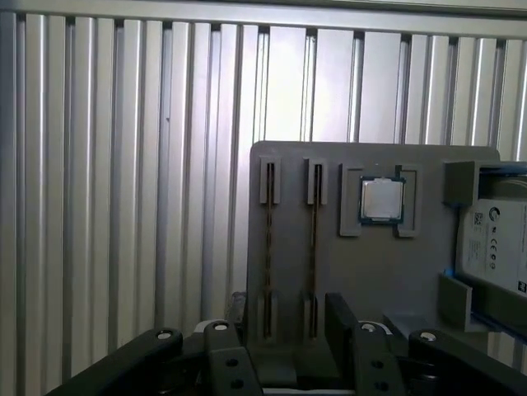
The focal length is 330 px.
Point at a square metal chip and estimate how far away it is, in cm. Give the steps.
Location: (381, 193)
Edge pixels: (380, 224), (383, 178)
Size in the image = √((383 - 380)² + (224 - 178)²) = 46 px
Real size ≈ 3.7 cm
Depth = focal length · real size / size in the image = 330 · 3.7 / 46 = 26.5 cm
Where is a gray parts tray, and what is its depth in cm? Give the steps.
Location: (383, 267)
Edge pixels: (248, 262), (451, 267)
Size in the image = √((451 - 248)² + (267 - 262)²) = 203 px
Real size ≈ 16.9 cm
Depth = focal length · real size / size in the image = 330 · 16.9 / 203 = 27.5 cm
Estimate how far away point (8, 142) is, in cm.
26.8
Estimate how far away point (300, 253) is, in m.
0.27
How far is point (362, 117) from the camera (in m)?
0.27
